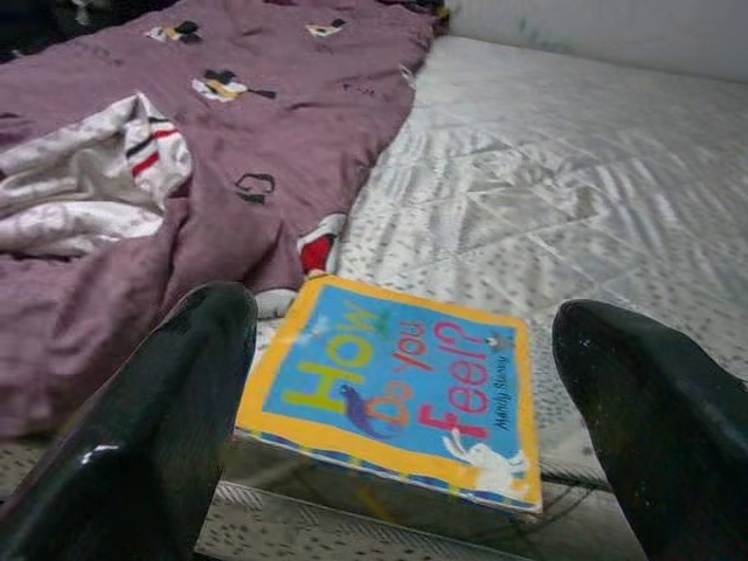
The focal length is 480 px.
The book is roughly 18.7cm across.
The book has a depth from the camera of 31.9cm.
